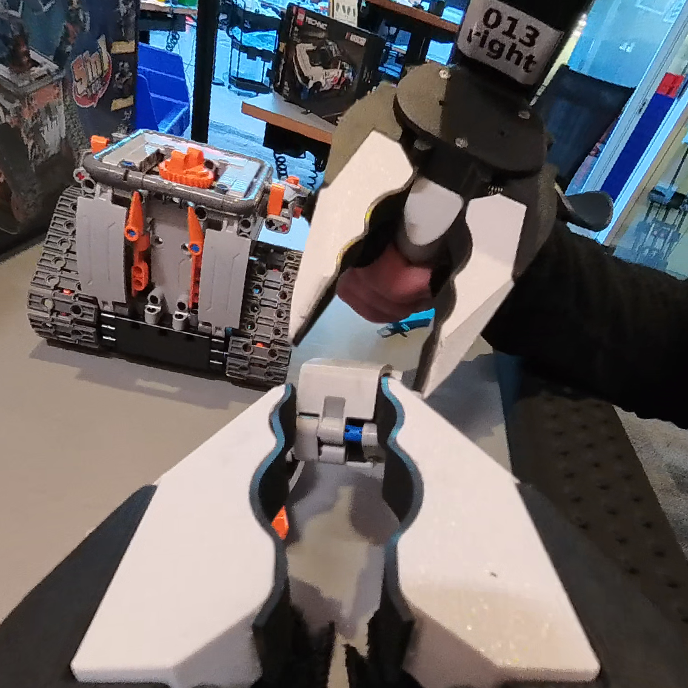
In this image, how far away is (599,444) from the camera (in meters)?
0.342

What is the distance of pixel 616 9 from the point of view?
5.562m

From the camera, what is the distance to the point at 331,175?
210 mm

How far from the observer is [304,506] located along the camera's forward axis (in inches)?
9.94

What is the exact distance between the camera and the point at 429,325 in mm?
474

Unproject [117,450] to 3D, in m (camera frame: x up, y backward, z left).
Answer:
(-0.057, -0.253, 0.121)

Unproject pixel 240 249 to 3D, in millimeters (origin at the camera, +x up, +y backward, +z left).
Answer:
(48, -276, 56)

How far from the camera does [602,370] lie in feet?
1.225

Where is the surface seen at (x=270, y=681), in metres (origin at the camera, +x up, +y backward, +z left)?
(-0.129, -0.166, 0.029)

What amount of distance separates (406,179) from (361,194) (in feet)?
0.075

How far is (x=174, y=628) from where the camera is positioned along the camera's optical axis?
0.200ft

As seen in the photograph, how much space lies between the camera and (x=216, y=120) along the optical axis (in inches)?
155.52

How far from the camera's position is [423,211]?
0.248 m
